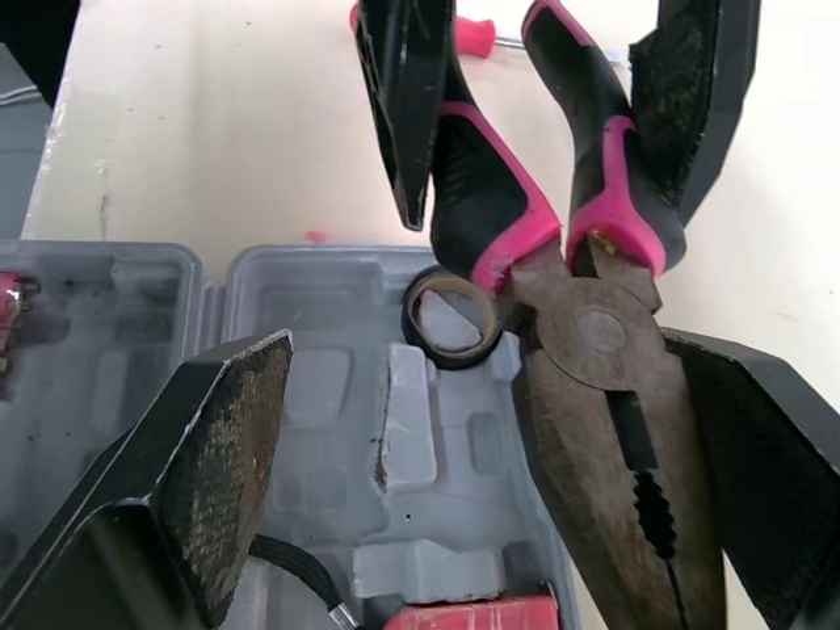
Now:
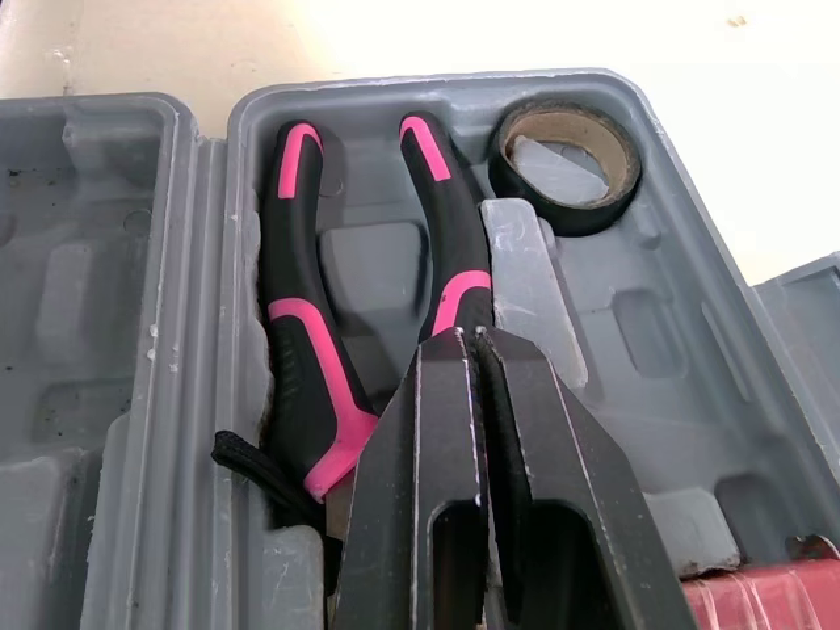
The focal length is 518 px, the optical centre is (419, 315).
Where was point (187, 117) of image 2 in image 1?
[199, 267]
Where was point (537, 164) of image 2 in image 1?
[435, 315]
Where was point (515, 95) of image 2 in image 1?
[426, 264]
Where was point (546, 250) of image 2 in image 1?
[427, 386]
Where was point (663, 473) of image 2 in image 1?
[473, 537]
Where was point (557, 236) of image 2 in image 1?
[439, 370]
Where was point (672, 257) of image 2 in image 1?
[509, 395]
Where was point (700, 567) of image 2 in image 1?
[473, 597]
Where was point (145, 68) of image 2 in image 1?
[164, 195]
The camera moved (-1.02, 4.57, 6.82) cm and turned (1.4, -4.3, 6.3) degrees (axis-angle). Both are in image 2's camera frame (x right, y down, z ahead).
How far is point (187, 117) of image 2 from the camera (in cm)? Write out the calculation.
In image 1: (199, 267)
Lens distortion: small
Without the rotation = (199, 267) rotated by (-1.4, 4.3, -6.3) degrees = (241, 302)
Parallax in y = 302 − 117 = 185 px
Pixels from centre = 302 − 315 = -13 px
Depth = (focal length × move down − pixels from centre × move ahead) ÷ parallax = (518 × 4.57 − (-13) × 6.82) ÷ 185 = (2367.26 − (-88.66)) ÷ 185 = 2455.92 ÷ 185 = 13.3 cm
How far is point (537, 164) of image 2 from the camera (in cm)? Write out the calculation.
In image 1: (435, 315)
Lens distortion: small
Without the rotation = (435, 315) rotated by (-1.4, 4.3, -6.3) degrees = (475, 324)
Parallax in y = 324 − 164 = 160 px
Pixels from centre = 324 − 315 = 9 px
Depth = (focal length × move down − pixels from centre × move ahead) ÷ parallax = (518 × 4.57 − 9 × 6.82) ÷ 160 = (2367.26 − 61.38) ÷ 160 = 2305.88 ÷ 160 = 14.4 cm
